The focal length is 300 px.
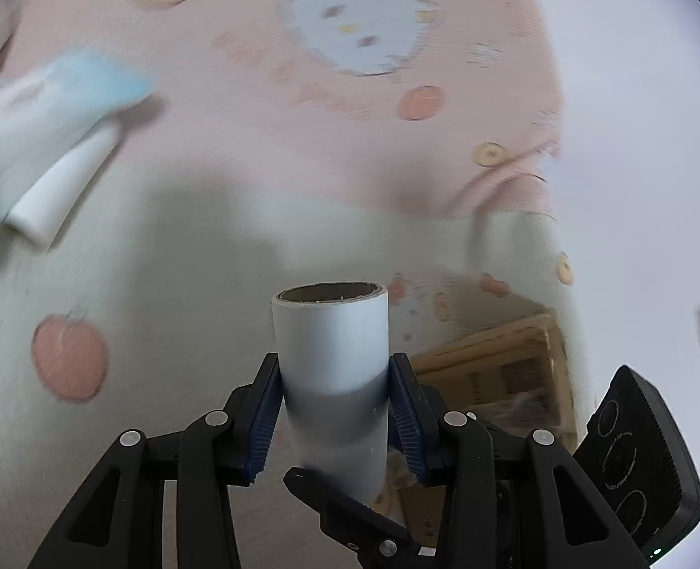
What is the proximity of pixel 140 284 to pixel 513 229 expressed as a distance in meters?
0.553

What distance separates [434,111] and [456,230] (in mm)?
254

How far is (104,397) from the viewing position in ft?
0.428

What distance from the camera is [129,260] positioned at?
0.557 ft

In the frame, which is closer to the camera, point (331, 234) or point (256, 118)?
point (256, 118)

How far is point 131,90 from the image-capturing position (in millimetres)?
154

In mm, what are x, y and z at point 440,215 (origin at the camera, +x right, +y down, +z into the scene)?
(172, -131, 552)

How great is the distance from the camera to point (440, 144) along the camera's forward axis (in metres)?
0.422

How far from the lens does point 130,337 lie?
0.157 meters

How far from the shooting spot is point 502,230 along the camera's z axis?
1.652 ft

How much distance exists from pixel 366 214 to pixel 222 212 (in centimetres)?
21.4

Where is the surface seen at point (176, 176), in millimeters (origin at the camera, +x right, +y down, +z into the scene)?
(-143, -90, 210)

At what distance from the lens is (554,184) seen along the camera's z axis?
0.541m

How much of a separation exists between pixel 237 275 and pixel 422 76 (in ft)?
1.040

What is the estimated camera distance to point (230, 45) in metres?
0.181

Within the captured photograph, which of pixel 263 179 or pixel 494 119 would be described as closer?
pixel 263 179

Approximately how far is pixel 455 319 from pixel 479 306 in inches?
2.19

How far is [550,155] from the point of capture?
48.8 cm

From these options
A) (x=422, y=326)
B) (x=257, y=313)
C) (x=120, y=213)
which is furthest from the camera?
(x=422, y=326)

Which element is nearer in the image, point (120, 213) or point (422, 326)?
point (120, 213)

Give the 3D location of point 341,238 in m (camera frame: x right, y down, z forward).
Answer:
(-0.010, -0.054, 0.355)

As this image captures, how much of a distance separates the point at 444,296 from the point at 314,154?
0.318 meters

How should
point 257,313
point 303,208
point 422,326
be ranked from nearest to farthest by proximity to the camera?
point 257,313
point 303,208
point 422,326
